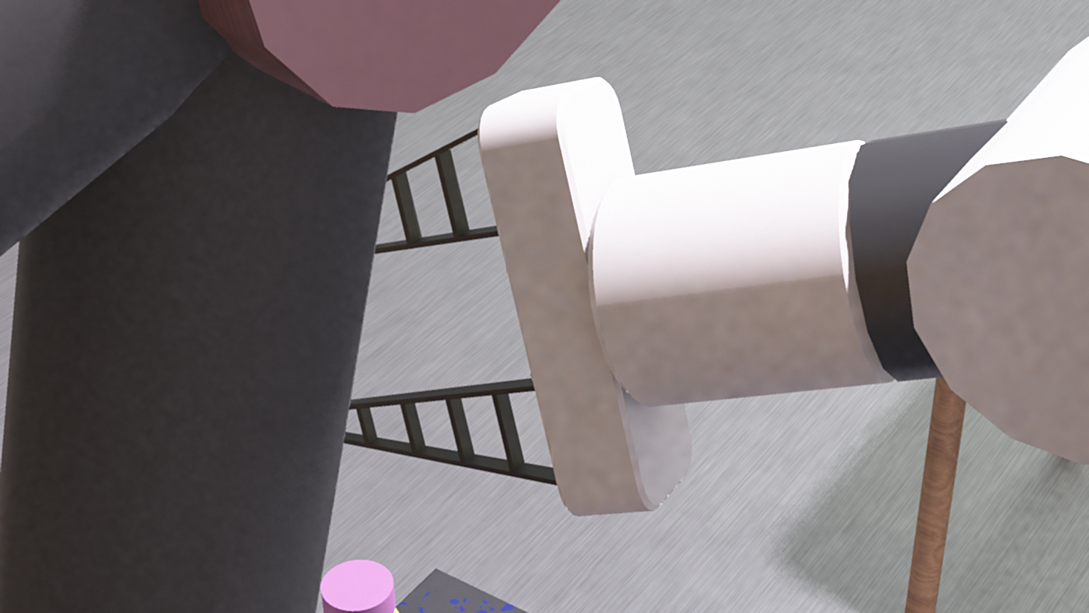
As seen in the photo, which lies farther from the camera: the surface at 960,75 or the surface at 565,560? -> surface at 960,75
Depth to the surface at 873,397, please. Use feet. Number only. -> 6.7
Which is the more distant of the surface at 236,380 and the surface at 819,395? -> surface at 819,395
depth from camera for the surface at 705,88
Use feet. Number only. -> 8.7
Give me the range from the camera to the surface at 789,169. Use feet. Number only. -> 1.7
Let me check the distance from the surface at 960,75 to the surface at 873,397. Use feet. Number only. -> 2.6
